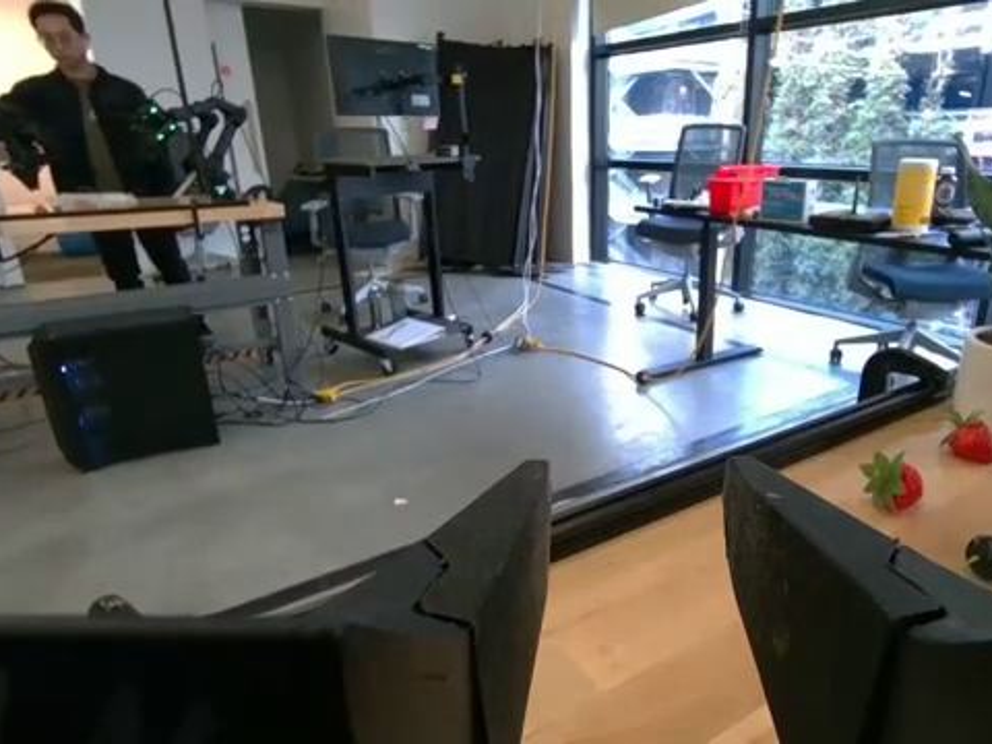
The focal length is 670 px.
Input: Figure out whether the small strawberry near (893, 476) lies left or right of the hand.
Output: right
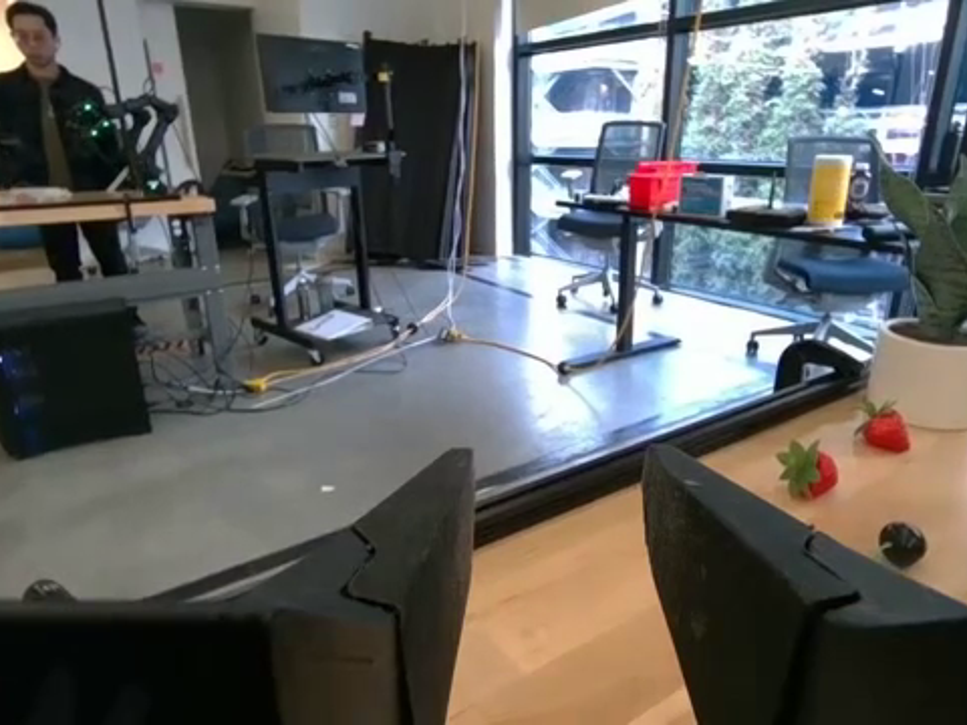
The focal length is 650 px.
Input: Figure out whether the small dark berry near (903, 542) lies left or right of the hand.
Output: right
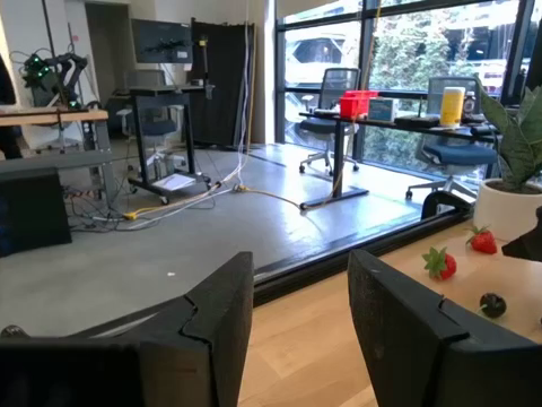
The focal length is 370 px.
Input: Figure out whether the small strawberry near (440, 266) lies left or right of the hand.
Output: right
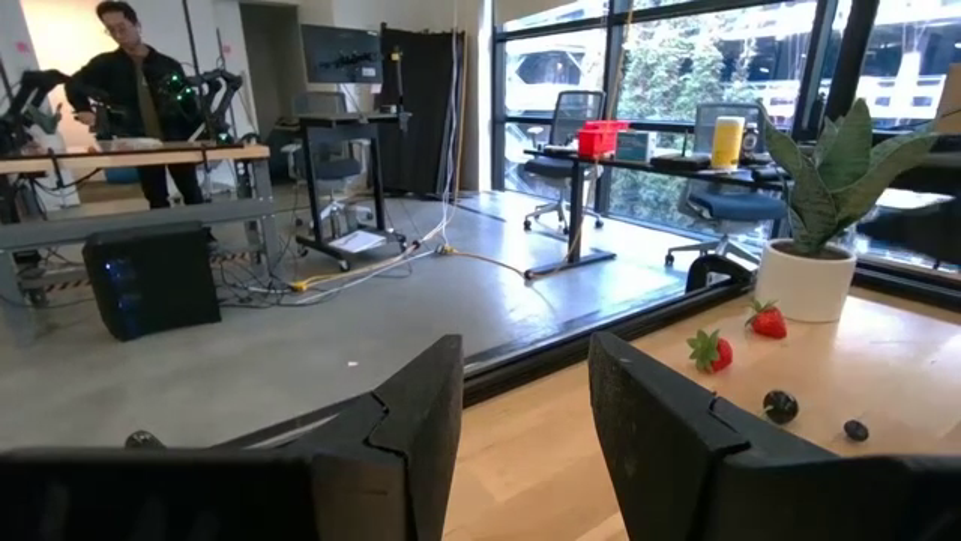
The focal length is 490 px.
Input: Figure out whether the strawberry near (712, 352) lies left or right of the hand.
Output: right
